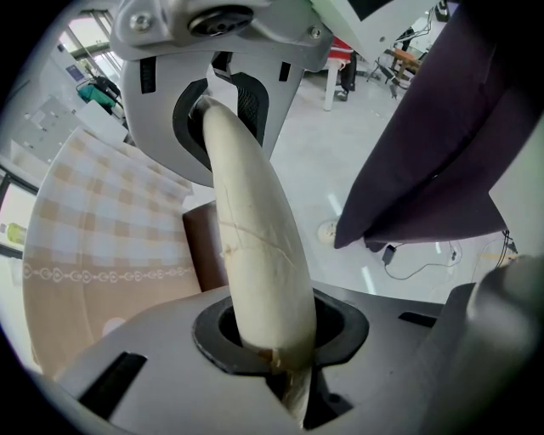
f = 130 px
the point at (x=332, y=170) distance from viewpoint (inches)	32
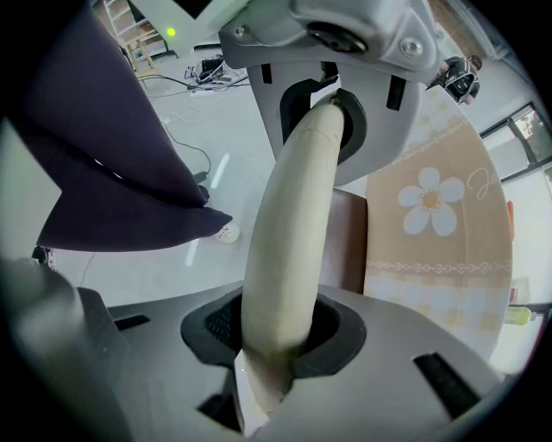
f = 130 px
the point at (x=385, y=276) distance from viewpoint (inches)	11
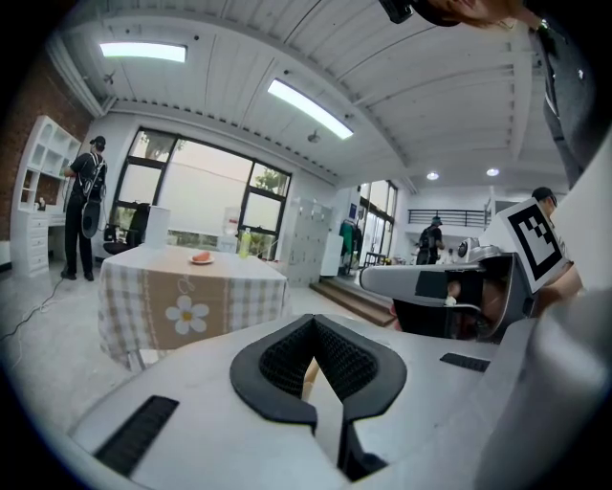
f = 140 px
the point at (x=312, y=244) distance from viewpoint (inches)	119
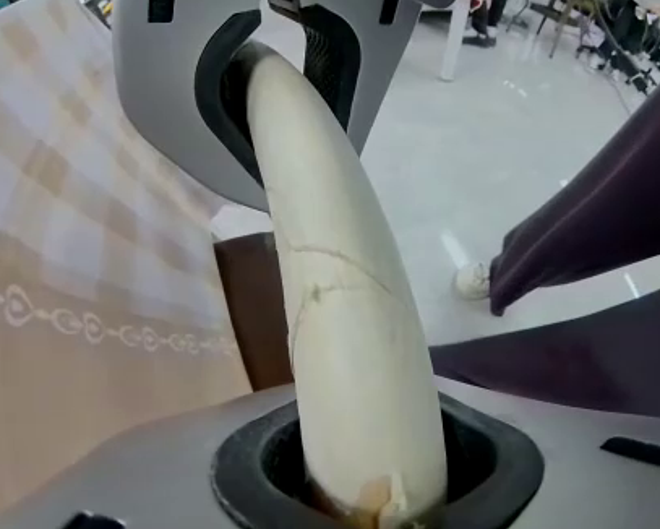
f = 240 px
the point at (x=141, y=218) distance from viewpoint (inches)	8
